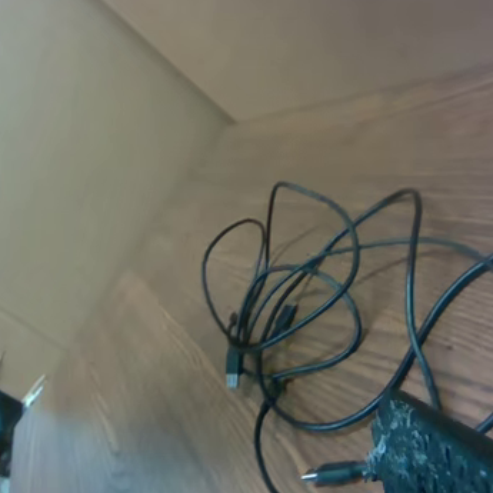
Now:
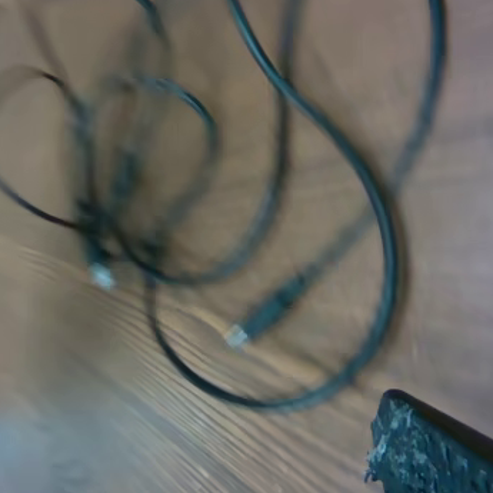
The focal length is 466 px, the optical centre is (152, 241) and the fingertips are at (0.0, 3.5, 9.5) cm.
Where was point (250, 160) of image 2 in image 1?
[373, 366]
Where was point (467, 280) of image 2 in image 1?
out of view
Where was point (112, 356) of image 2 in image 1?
[206, 438]
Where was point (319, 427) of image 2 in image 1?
out of view
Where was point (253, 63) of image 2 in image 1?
[405, 316]
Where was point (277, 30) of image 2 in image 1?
[431, 309]
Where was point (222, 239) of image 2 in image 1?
[329, 407]
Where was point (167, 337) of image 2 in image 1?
[262, 452]
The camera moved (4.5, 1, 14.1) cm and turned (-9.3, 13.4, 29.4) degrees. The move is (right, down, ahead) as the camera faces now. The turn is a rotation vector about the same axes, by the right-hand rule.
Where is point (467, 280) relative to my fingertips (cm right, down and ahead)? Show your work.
Same point in image 1: out of view, so can't triangulate
Depth by eye ≈ 14.4 cm
Right of the camera ≈ 9.9 cm
Down from the camera ≈ 1.2 cm
From the fingertips = (right, down, depth) - fingertips = (9.9, 1.2, 14.4) - (0.0, 3.5, 9.5) = (9.9, -2.3, 4.9) cm
Between the fingers? no
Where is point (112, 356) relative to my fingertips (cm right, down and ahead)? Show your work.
Same point in image 1: (206, 438)
Lens distortion: small
With the camera's turn undone = (206, 438) rotated by (9.3, -13.4, -29.4) degrees = (167, 332)
Disparity in x = 167 - 112 = 55 px
Pixels from centre = 167 - 152 = 15 px
Depth = (focal length · move right - pixels from centre · move ahead) / disparity = (466 · 4.5 - 15 · 14.1) / 55 = (2097 - 211.5) / 55 = 1885.5 / 55 = 34.3 cm
Right of the camera = (x - centre x) · depth / focal length = (112 - 152) · 34.3 / 466 = -2.9 cm
Down from the camera = (y - centre y) · depth / focal length = (356 - 241) · 34.3 / 466 = 8.5 cm
From the fingertips = (right, down, depth) - fingertips = (-2.9, 8.5, 34.3) - (0.0, 3.5, 9.5) = (-2.9, 5.0, 24.8) cm
Between the fingers? no
